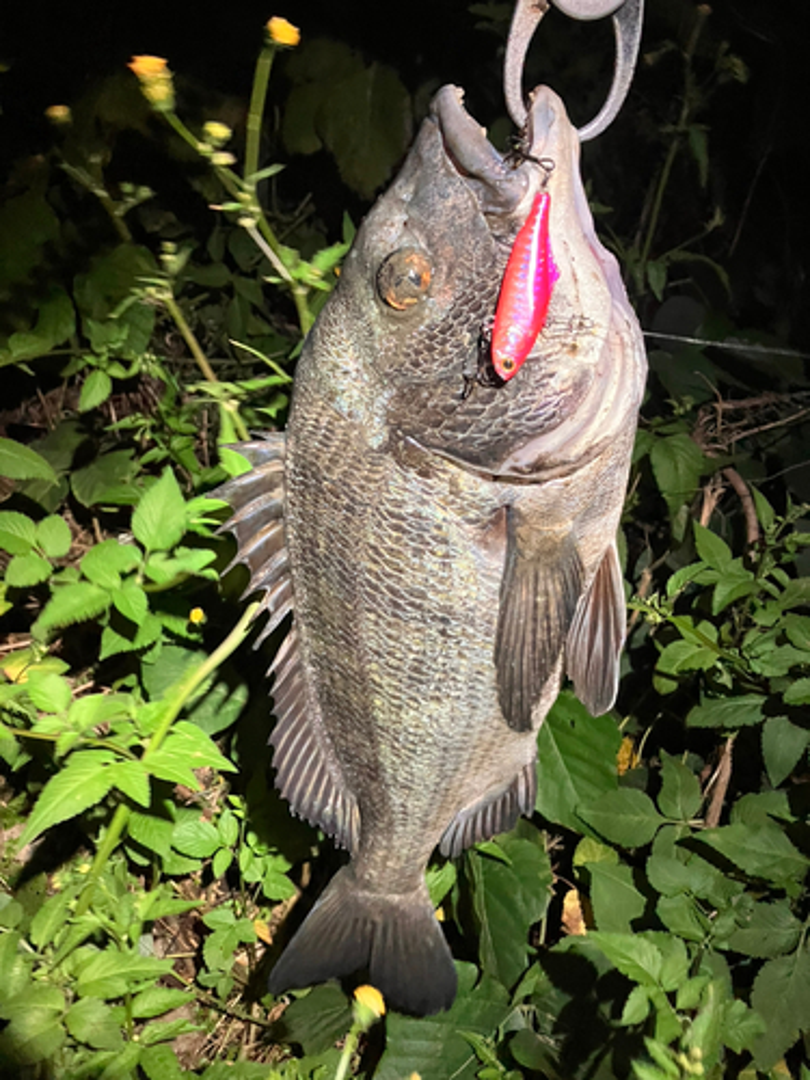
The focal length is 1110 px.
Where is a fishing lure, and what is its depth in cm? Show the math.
Pixel: (523, 292)
Opposite edges: (504, 381), (545, 193)
Size in the image = sqrt((545 - 504)^2 + (381 - 193)^2) = 192 px
Real size: about 6.8 cm
Distance = focal length * real size / size in the image = 1110 * 6.8 / 192 = 39.3 cm
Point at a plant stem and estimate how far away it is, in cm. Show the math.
Pixel: (156, 744)
Opposite edges: (76, 916), (258, 601)
Size in the image = sqrt((258 - 76)^2 + (916 - 601)^2) = 364 px
Real size: about 16.8 cm
Distance = focal length * real size / size in the image = 1110 * 16.8 / 364 = 51.2 cm
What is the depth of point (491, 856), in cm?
61.7
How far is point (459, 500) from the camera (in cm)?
44.6
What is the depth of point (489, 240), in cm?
41.3
